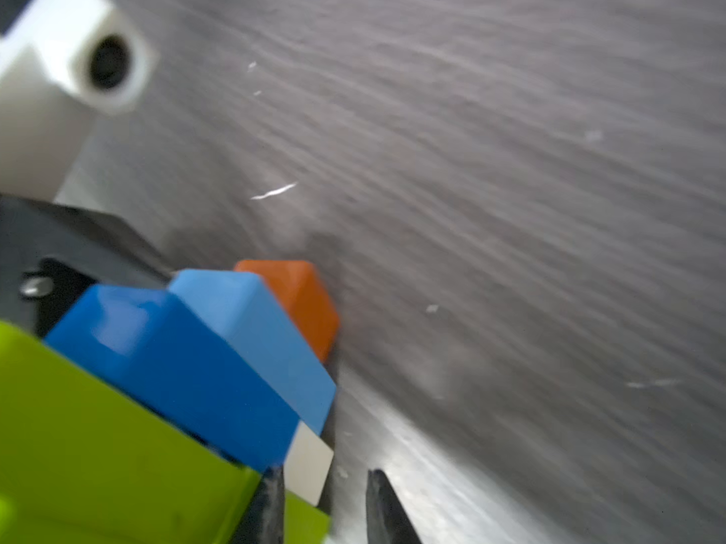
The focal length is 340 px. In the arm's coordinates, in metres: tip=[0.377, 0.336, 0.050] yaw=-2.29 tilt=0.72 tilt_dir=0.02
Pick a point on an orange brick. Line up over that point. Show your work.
Orange brick: at (314, 302)
Where the gripper would land: (396, 448)
Offset right in the picture ≈ -0.022 m
Offset up in the picture ≈ 0.048 m
Picture right, in the arm's axes = (cos(yaw), sin(yaw)) = (cos(-2.29), sin(-2.29)) = (-0.659, -0.752)
Picture up, in the arm's axes = (-sin(yaw), cos(yaw)) = (0.752, -0.659)
Move = offset right · picture right + offset up · picture up = -0.022 · (-0.659, -0.752) + 0.048 · (0.752, -0.659) = (0.051, -0.015) m
New position = tip + move = (0.377, 0.336) + (0.051, -0.015) = (0.428, 0.321) m
Distance to move = √(0.051² + (-0.015)²) = 0.053 m
Lined up already (within 0.02 m)? 0.053 ≥ 0.02, so no
